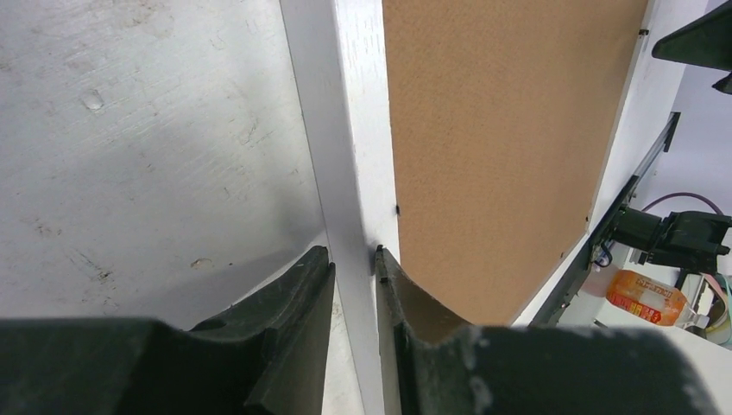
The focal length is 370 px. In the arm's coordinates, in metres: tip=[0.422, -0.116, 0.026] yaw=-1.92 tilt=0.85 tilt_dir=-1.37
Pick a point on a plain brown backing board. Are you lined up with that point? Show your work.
Plain brown backing board: at (507, 68)
Going straight down, the gripper lands at: (351, 254)
Offset right in the picture ≈ 0.113 m
Offset up in the picture ≈ 0.060 m
Picture right, in the arm's axes = (cos(yaw), sin(yaw)) = (cos(-1.92), sin(-1.92)) = (-0.342, -0.940)
Picture up, in the arm's axes = (-sin(yaw), cos(yaw)) = (0.940, -0.342)
Move = offset right × picture right + offset up × picture up = 0.113 × (-0.342, -0.940) + 0.060 × (0.940, -0.342) = (0.018, -0.127) m
New position = tip + move = (0.422, -0.116) + (0.018, -0.127) = (0.440, -0.243) m
Distance to move = √(0.018² + (-0.127)²) = 0.128 m
Lined up (within 0.02 m)? 0.128 ≥ 0.02, so no
